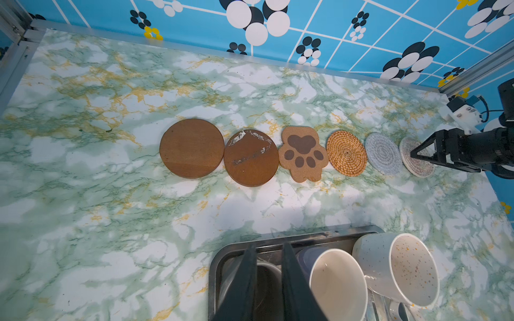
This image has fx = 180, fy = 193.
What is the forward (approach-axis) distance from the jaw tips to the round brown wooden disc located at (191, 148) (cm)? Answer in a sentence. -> The approach depth from the fingertips to the round brown wooden disc located at (191, 148) is about 23.3 cm.
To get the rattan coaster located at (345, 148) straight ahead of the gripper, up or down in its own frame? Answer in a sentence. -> In the gripper's frame, the vertical direction toward the rattan coaster located at (345, 148) is down.
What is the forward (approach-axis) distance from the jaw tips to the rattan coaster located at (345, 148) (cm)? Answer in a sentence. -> The approach depth from the fingertips to the rattan coaster located at (345, 148) is about 31.8 cm.
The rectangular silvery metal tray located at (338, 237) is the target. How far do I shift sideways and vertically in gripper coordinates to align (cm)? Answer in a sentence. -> To center the rectangular silvery metal tray located at (338, 237) on the tool axis, the gripper moves 13.6 cm right and 20.6 cm down.
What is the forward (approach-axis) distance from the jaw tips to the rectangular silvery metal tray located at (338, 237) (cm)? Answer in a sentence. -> The approach depth from the fingertips to the rectangular silvery metal tray located at (338, 237) is about 17.1 cm.
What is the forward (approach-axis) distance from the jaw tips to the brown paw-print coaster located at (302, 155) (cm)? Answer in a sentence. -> The approach depth from the fingertips to the brown paw-print coaster located at (302, 155) is about 28.0 cm.
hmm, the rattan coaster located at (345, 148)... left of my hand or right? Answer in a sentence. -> Aligning the TCP with the rattan coaster located at (345, 148) requires a shift to the right.
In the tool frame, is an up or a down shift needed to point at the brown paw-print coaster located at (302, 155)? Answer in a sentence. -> To aim directly at the brown paw-print coaster located at (302, 155), the end effector must shift, in its own frame, down.
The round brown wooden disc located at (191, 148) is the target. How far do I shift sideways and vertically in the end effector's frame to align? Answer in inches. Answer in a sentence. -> In the gripper's own frame, pointing the fingers straight at the round brown wooden disc located at (191, 148) calls for a shift of 5.3 in left and 2.3 in down.
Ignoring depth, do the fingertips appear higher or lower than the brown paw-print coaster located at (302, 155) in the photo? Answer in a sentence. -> In the photo, the fingertips appear lower than the brown paw-print coaster located at (302, 155).
